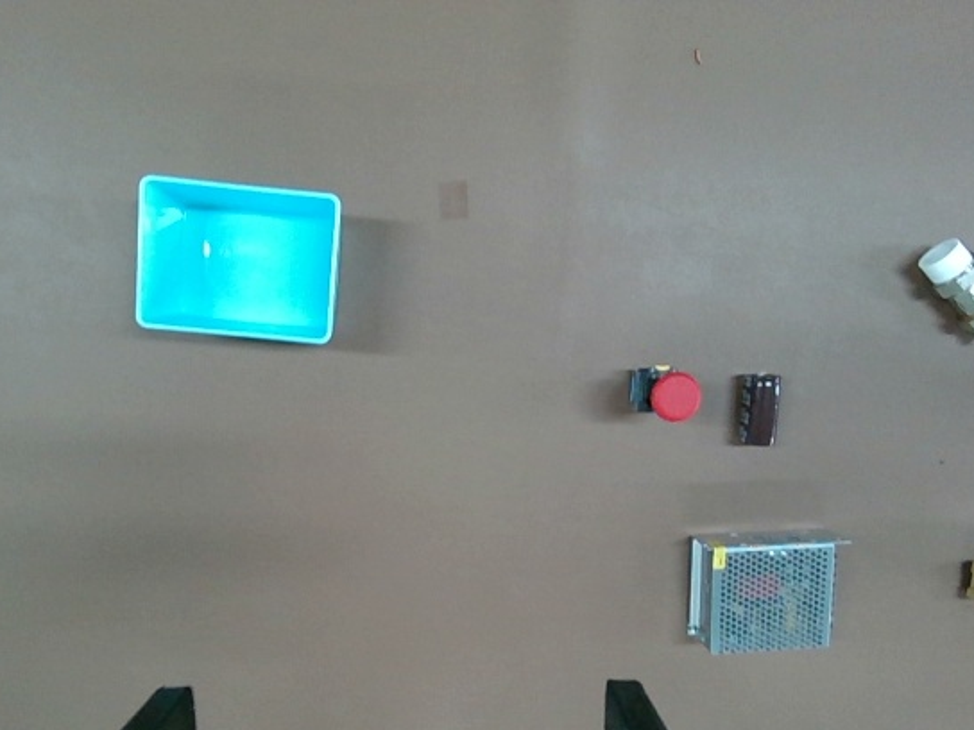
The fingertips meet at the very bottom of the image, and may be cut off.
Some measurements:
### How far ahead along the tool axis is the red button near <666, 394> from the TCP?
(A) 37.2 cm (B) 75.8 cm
(A)

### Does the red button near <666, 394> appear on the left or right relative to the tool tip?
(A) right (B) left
(A)

